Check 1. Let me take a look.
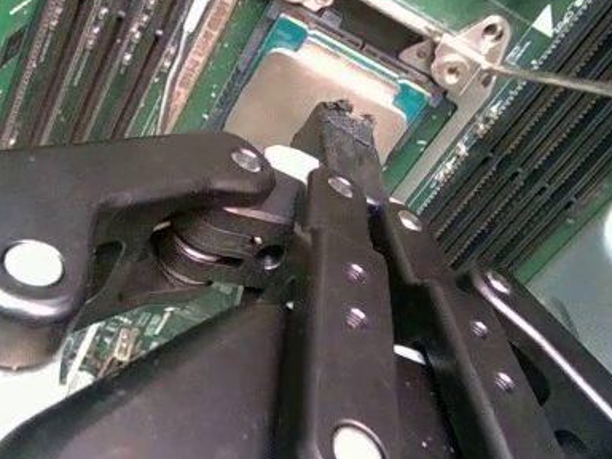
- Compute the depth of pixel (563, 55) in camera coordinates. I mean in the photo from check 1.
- approx. 0.160 metres
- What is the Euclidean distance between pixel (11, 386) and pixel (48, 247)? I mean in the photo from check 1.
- approx. 0.015 metres
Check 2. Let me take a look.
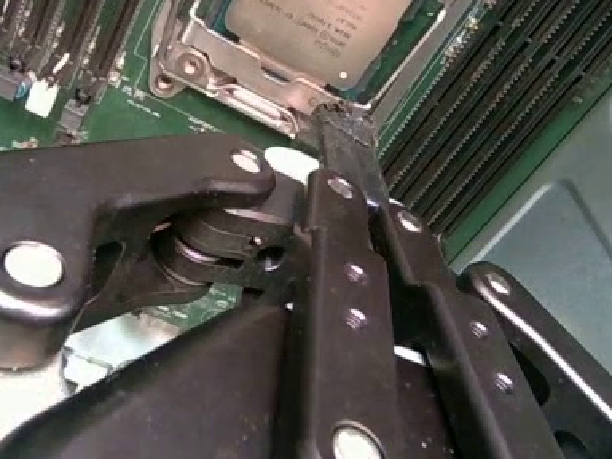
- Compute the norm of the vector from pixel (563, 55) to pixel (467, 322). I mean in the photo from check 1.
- approx. 0.094 metres
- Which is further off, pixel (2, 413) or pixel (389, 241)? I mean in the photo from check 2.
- pixel (389, 241)
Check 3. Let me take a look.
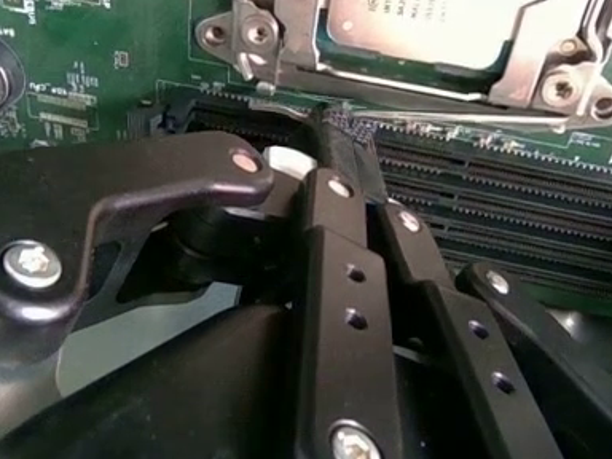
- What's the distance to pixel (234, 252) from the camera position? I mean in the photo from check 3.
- approx. 0.112 metres
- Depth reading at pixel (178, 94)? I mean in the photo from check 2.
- approx. 0.194 metres
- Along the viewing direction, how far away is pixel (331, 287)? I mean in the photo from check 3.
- approx. 0.088 metres
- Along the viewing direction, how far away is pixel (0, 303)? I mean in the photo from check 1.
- approx. 0.062 metres
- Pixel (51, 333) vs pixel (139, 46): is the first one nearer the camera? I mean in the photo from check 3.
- yes
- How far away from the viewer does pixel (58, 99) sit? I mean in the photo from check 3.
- approx. 0.173 metres
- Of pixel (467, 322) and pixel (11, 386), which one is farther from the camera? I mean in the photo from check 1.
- pixel (467, 322)
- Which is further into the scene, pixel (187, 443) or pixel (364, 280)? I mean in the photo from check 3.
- pixel (364, 280)
